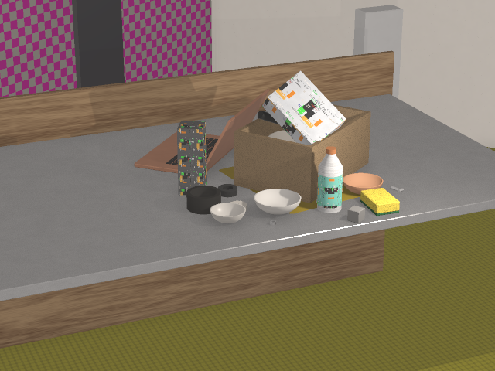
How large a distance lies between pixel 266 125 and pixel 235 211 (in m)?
0.393

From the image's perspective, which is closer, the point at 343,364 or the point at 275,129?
the point at 275,129

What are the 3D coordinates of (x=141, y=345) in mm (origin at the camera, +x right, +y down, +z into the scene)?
(-374, 561, 3895)

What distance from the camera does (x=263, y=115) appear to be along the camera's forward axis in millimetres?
3227

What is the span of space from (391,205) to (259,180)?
404 mm

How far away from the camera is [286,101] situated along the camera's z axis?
10.488ft

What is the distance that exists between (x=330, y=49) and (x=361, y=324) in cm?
247.8

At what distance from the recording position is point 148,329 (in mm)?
3996

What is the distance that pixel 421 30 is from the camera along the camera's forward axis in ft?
19.007

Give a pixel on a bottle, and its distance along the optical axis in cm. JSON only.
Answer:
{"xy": [329, 182], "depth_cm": 308.3}

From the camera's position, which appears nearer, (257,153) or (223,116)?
(257,153)

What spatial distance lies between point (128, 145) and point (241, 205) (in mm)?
683

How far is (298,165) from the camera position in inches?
124.52

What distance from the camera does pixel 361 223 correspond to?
305.3 centimetres

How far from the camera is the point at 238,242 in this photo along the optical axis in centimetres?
294.0

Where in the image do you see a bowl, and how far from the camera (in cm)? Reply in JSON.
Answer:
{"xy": [362, 182], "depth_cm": 330.4}

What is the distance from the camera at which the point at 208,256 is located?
288.7 centimetres

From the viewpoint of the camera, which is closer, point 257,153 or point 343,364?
point 257,153

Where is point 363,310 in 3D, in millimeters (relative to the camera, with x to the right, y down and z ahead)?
(431, 466, 4133)
